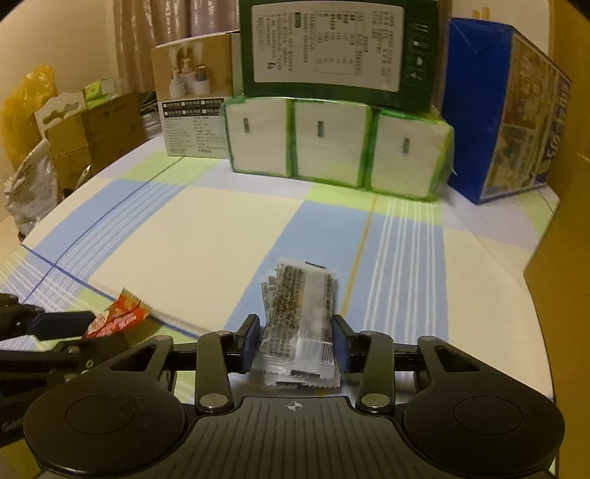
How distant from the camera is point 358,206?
27.4 cm

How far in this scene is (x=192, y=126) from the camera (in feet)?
1.121

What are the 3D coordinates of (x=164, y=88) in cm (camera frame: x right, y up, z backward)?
(-18.4, 23.8, -30.9)

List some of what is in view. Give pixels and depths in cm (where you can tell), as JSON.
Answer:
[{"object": "clear packet", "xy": [300, 324]}, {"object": "bench", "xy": [207, 235], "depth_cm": 24.1}]

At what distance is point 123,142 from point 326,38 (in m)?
1.094

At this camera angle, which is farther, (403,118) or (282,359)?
(403,118)

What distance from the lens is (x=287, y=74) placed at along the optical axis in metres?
0.240

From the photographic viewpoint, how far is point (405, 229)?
0.246 m

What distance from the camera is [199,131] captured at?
1.132 ft

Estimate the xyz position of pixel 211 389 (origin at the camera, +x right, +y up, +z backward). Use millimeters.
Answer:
(-21, -34, -61)

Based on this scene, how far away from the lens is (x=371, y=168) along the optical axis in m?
0.280

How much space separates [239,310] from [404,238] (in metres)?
0.156

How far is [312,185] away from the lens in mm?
305

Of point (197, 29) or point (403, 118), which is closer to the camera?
point (403, 118)

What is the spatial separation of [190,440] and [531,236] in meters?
0.368

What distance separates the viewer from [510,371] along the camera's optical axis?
0.133 m

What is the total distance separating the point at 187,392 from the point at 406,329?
0.464ft

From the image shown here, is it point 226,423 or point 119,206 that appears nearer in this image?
point 226,423
